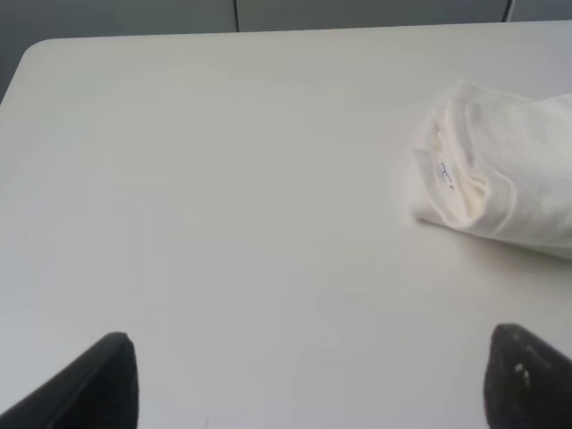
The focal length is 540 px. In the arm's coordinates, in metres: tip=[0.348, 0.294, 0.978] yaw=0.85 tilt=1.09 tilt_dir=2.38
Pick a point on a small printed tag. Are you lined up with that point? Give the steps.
Small printed tag: at (444, 171)
Where the gripper would land, going straight down: below the image
Gap right in the image ≈ 0.150 m
Gap up in the image ≈ 0.272 m
Image right, in the arm's axes = (cos(yaw), sin(yaw)) = (cos(0.85), sin(0.85)) = (0.660, 0.751)
Image up, in the arm's axes = (-sin(yaw), cos(yaw)) = (-0.751, 0.660)
Move = gap right × image right + gap up × image up = 0.150 × (0.660, 0.751) + 0.272 × (-0.751, 0.660) = (-0.105, 0.292) m
Goal = tip + move = (0.348, 0.294) + (-0.105, 0.292) = (0.243, 0.586) m
Distance to move = √((-0.105)² + 0.292²) = 0.310 m
Lined up (within 0.02 m)? 0.310 ≥ 0.02, so no
